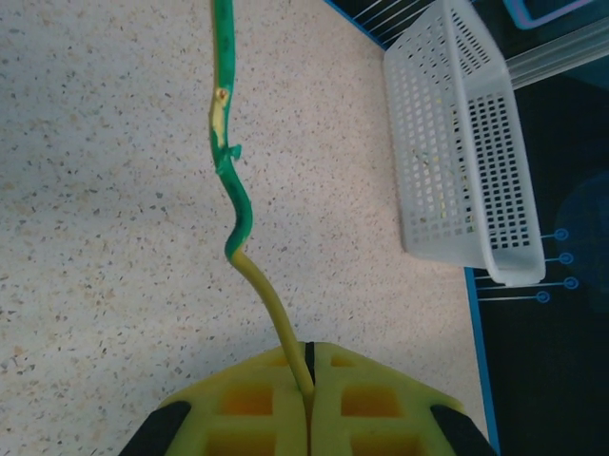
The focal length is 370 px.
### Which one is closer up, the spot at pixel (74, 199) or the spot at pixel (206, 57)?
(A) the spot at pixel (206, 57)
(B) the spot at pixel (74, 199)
B

